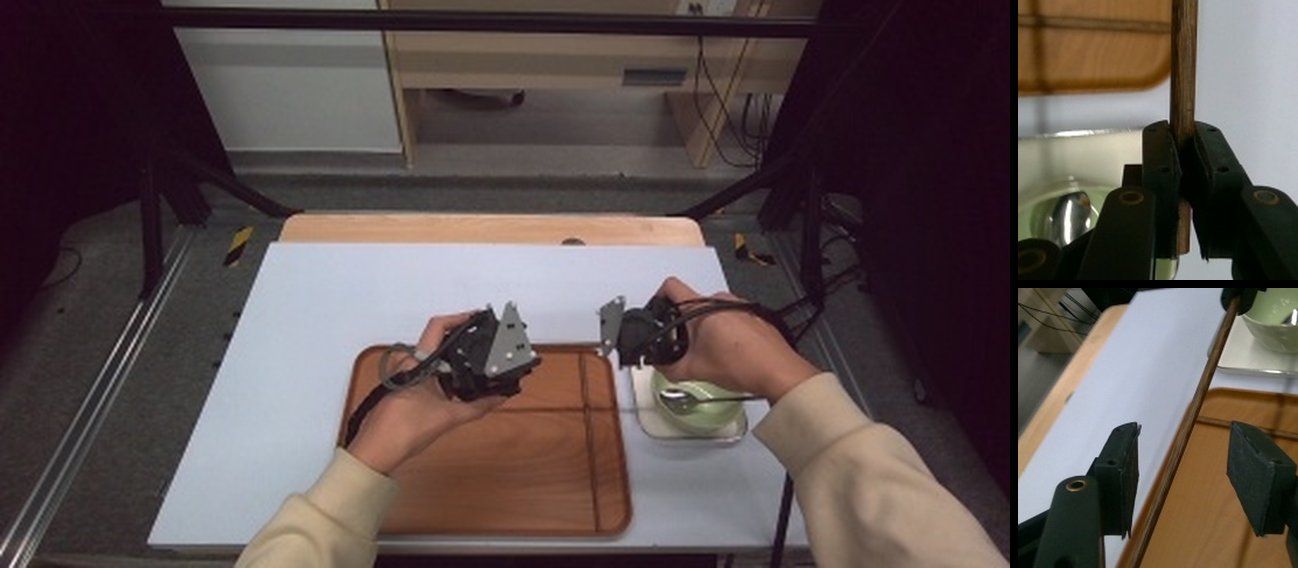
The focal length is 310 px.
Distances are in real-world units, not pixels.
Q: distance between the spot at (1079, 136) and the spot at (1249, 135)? around 15.4 cm
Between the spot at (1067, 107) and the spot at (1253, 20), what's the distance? around 16.4 cm
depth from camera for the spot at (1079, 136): around 21.1 cm
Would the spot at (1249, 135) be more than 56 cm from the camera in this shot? nope
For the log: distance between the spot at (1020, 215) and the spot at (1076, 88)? around 8.6 cm
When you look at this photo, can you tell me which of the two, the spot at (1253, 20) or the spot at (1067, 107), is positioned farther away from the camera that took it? the spot at (1253, 20)
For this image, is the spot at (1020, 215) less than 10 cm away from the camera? nope
